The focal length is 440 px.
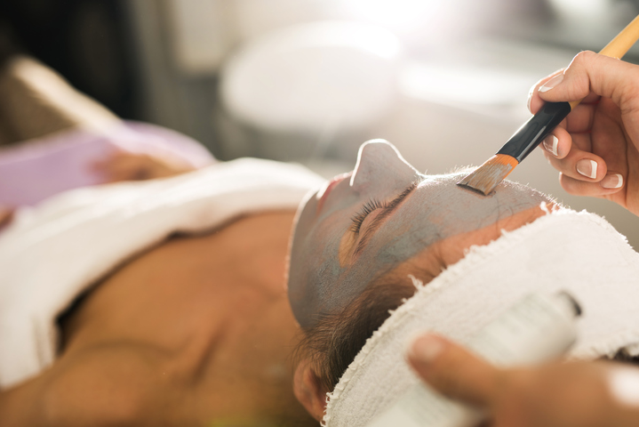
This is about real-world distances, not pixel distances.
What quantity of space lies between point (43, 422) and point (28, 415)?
0.12ft

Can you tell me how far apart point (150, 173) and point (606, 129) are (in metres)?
1.00

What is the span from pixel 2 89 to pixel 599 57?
5.72 feet

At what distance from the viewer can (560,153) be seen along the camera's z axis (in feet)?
1.40

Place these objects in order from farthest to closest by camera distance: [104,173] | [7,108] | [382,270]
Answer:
[7,108]
[104,173]
[382,270]

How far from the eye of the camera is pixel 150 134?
1.26 m

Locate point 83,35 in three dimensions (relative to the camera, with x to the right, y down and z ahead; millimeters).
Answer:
(-960, -724, 1793)

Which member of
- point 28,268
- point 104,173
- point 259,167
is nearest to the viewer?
point 28,268

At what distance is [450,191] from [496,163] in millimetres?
48

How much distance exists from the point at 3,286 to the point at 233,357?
407 millimetres

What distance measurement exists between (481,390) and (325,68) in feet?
3.43

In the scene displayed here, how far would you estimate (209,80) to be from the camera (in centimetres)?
171

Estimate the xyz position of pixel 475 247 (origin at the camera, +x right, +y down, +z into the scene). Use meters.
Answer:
(0.11, 0.03, 0.32)

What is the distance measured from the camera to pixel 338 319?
0.37m

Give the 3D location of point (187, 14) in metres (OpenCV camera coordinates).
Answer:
(-0.47, -0.70, 1.57)

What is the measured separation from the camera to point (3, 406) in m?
0.60

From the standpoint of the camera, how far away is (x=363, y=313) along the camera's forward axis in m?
0.36

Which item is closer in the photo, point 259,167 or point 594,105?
point 594,105

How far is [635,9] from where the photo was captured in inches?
24.3

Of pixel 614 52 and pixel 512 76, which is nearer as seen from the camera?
pixel 614 52

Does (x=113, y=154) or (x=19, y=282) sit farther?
(x=113, y=154)

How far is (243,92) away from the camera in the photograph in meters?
1.37

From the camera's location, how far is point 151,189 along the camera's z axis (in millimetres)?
953
